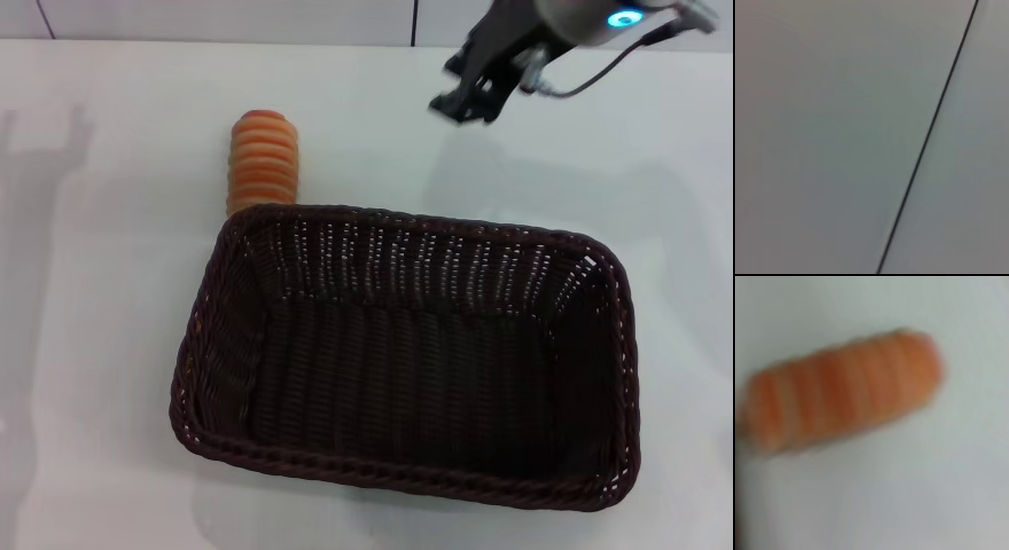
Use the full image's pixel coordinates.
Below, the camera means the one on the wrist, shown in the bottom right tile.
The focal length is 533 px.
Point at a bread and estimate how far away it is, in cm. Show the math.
Location: (844, 388)
Edges: (742, 419), (941, 362)
Size in the image = √((941 - 742)² + (419 - 362)²) = 207 px
Actual size ≈ 14.6 cm
Depth = focal length × actual size / size in the image = 533 × 14.6 / 207 = 37.6 cm
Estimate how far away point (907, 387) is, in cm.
37.1
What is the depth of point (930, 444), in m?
0.39
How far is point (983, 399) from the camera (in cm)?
41.5
